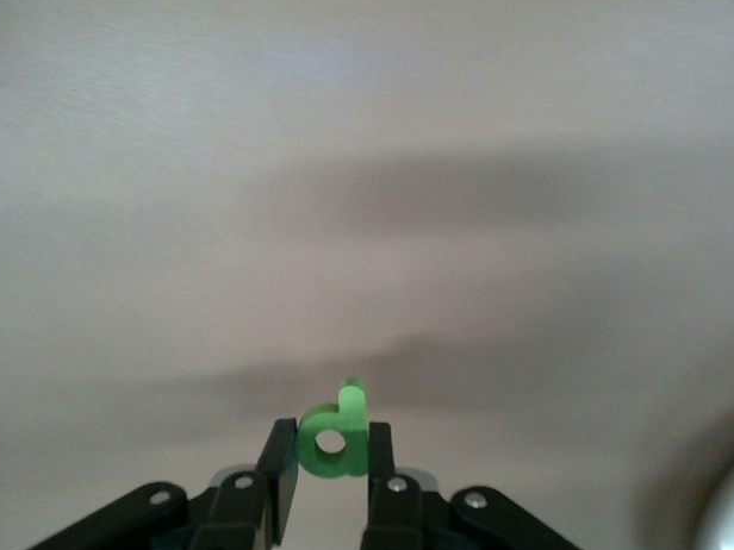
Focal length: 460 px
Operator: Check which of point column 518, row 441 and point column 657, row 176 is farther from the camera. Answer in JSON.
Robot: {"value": "point column 518, row 441"}
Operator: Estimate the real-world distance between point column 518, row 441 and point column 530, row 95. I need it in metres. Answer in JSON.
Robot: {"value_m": 0.158}
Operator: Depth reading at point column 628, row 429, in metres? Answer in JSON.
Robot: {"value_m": 0.222}
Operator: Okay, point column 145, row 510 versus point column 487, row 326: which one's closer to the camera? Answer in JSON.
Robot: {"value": "point column 145, row 510"}
